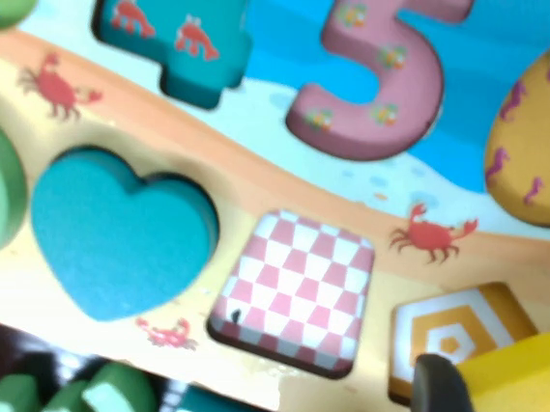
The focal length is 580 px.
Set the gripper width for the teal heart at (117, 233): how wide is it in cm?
2.9 cm.

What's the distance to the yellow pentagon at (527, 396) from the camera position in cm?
9.6 cm.

